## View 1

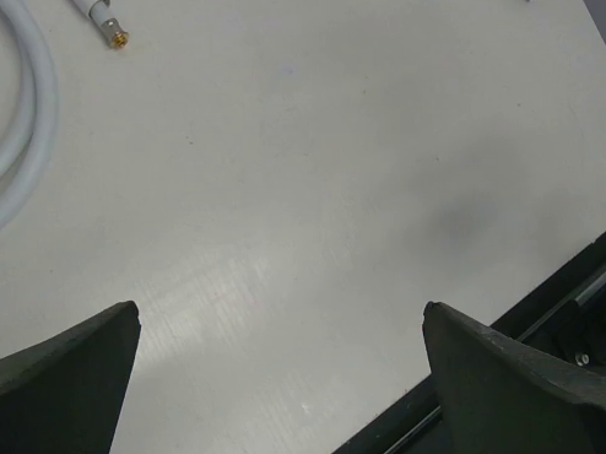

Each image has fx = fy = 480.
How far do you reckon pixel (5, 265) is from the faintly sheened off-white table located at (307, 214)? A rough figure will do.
23 cm
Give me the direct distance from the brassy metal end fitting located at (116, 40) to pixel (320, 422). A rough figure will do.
34 cm
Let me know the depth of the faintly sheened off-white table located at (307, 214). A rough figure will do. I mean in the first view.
41 cm
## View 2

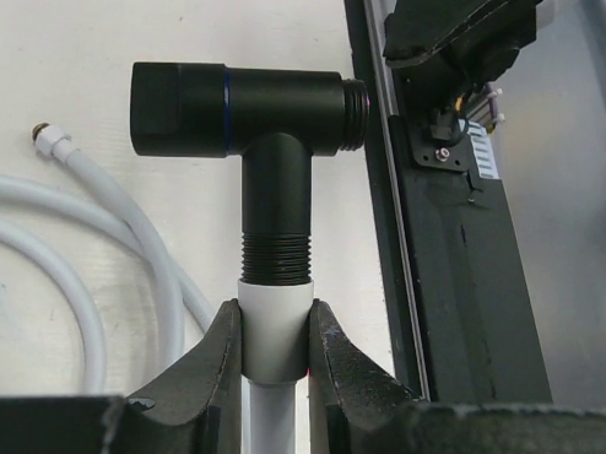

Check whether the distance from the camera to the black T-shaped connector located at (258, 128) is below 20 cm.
yep
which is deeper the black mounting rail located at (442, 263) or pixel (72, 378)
the black mounting rail located at (442, 263)
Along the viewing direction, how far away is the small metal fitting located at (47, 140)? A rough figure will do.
35 cm
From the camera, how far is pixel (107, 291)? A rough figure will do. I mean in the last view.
34 cm
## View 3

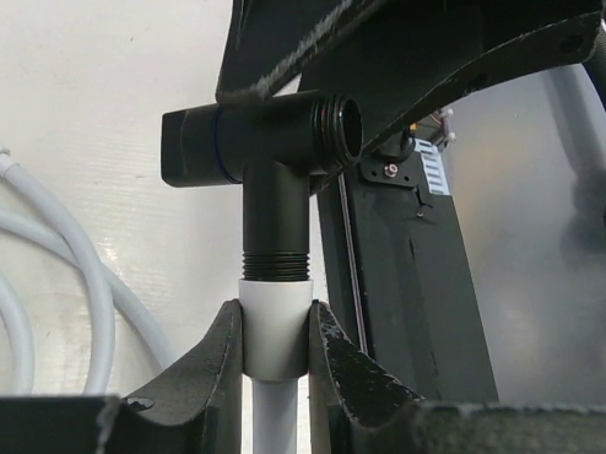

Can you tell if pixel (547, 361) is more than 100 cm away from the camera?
nope
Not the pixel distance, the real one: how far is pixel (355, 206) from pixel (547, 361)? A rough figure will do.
26 cm
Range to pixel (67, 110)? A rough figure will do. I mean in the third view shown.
41 cm
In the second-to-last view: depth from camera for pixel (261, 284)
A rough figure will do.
14 cm
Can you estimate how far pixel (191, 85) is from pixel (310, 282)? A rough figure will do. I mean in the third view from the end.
19 cm
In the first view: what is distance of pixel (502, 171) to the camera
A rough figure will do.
53 cm
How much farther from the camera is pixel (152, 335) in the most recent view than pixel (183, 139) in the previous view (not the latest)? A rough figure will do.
21 cm
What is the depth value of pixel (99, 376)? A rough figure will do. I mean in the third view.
32 cm
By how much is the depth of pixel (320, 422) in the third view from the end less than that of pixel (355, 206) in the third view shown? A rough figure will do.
11 cm
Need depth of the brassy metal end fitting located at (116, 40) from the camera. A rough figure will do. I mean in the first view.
37 cm
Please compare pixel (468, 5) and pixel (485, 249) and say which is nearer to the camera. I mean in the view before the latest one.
pixel (468, 5)
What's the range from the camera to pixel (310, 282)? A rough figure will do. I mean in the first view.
40 cm
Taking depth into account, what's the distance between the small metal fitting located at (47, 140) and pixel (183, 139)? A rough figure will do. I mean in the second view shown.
27 cm
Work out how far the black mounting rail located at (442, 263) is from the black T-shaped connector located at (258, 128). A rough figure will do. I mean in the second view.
37 cm
